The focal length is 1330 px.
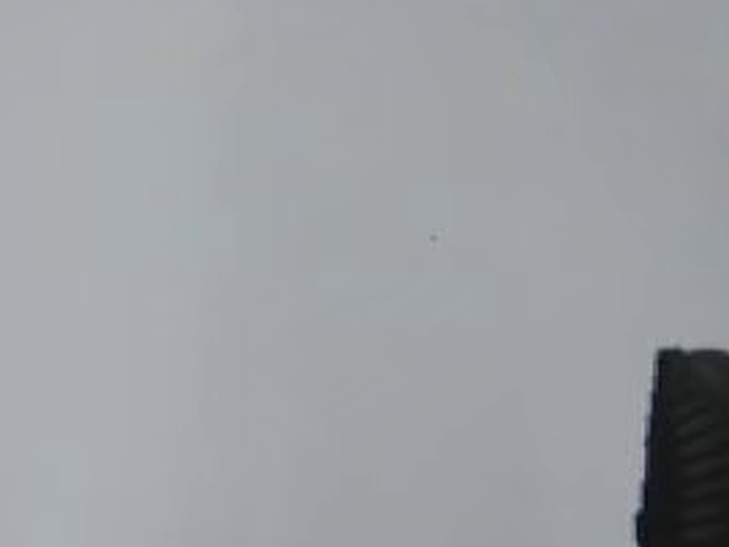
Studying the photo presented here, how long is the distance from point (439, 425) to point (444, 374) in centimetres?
1.7

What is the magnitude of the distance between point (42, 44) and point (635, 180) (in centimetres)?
20.1

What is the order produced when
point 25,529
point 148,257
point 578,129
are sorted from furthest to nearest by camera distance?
point 578,129 > point 148,257 > point 25,529

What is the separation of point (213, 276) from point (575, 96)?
0.467ft

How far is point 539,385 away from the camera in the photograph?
1.284ft

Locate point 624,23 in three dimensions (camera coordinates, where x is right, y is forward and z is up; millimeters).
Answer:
(93, 473, 89)

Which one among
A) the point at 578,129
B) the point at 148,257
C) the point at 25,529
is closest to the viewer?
the point at 25,529

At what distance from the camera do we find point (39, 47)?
0.438m

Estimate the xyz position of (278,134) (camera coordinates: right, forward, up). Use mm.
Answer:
(-28, 429, 45)

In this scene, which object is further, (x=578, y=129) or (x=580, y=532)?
(x=578, y=129)

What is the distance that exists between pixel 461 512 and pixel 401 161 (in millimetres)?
119

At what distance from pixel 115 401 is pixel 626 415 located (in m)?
0.146

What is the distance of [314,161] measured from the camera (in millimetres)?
425

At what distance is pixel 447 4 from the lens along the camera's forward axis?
1.539 ft

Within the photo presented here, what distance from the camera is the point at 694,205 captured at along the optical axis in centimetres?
43.3

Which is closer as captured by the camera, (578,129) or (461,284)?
(461,284)

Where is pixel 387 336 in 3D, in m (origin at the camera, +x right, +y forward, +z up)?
(0.007, 0.394, -0.018)

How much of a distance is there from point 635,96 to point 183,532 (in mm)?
214

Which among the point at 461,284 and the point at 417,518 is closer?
the point at 417,518

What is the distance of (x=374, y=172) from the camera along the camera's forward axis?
1.397 feet

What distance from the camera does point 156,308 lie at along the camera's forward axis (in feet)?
1.280

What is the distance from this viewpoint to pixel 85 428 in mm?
368

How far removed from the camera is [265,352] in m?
0.387
